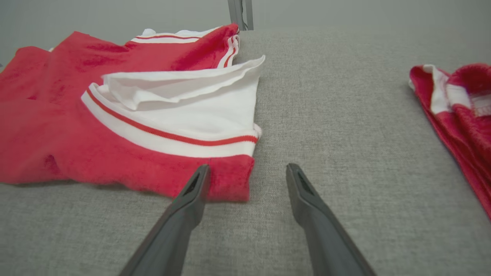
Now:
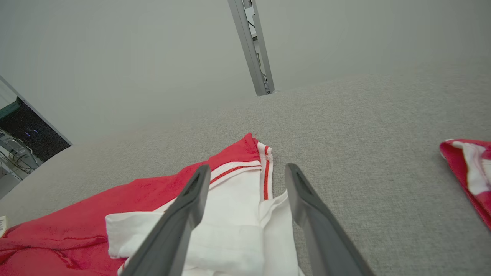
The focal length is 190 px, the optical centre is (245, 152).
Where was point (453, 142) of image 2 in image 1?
[424, 65]
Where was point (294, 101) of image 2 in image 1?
[273, 34]
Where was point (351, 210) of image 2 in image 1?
[316, 120]
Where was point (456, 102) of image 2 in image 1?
[428, 52]
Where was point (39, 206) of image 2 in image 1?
out of view
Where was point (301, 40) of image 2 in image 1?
out of view
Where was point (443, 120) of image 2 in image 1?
[414, 62]
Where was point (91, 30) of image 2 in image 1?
out of view
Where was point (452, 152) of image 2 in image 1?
[421, 77]
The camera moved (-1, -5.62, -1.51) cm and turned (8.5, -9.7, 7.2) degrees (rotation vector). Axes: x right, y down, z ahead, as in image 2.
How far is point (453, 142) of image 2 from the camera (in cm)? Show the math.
Match in image 1: (424, 65)
Lens distortion: too large to triangulate
Estimated depth ~ 13.7 cm
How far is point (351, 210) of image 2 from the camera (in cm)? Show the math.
Match in image 1: (316, 120)
Lens distortion: small
Corrected for the turn = (316, 120) rotated by (-8.5, 9.7, -7.2) degrees = (351, 136)
Shift in y = 136 - 210 = -74 px
Pixels from centre = 136 - 152 = -16 px
Depth = (focal length * move down - pixels from centre * move ahead) / shift = (190 * (-5.62) - (-16) * (-1.51)) / (-74) = (-1067.8 - 24.16) / (-74) = -1091.96 / (-74) = 14.8 cm
